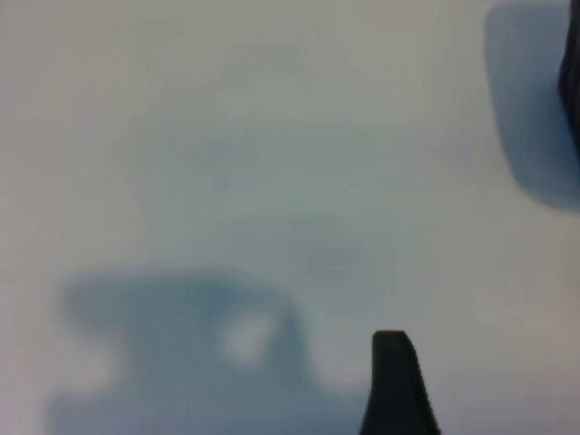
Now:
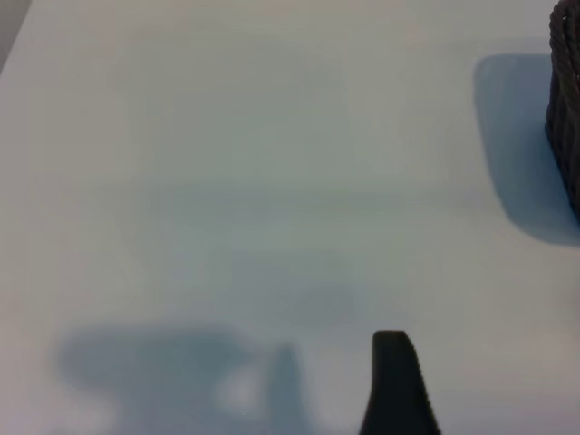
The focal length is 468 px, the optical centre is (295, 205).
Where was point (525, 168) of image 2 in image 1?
[534, 126]
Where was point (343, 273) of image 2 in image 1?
[345, 237]
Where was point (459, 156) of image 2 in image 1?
[467, 113]
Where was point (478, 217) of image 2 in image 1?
[484, 178]
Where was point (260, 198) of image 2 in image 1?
[260, 158]
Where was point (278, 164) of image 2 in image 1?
[278, 122]
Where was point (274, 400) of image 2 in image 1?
[277, 363]
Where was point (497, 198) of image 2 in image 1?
[504, 159]
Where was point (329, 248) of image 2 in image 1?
[331, 212]
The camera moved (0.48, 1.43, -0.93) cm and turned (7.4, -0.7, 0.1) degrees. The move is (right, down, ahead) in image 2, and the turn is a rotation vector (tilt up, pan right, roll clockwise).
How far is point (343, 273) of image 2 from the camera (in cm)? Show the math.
Same point in image 1: (345, 237)
Lens distortion: small
With the camera's turn undone = (345, 237) rotated by (-7.4, 0.7, -0.1) degrees = (352, 299)
Disparity in y = 299 - 273 = 26 px
Pixels from centre = 299 - 205 = 94 px
Depth = (focal length × move down - pixels from centre × move ahead) / disparity = (468 × 1.43 - 94 × (-0.93)) / 26 = (669.24 - (-87.42)) / 26 = 756.66 / 26 = 29.1 cm
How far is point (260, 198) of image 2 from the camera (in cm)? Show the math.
Same point in image 1: (260, 158)
Lens distortion: small
With the camera's turn undone = (260, 158) rotated by (-7.4, 0.7, -0.1) degrees = (266, 219)
Disparity in y = 219 - 198 = 21 px
Pixels from centre = 219 - 205 = 14 px
Depth = (focal length × move down - pixels from centre × move ahead) / disparity = (468 × 1.43 - 14 × (-0.93)) / 21 = (669.24 - (-13.02)) / 21 = 682.26 / 21 = 32.5 cm
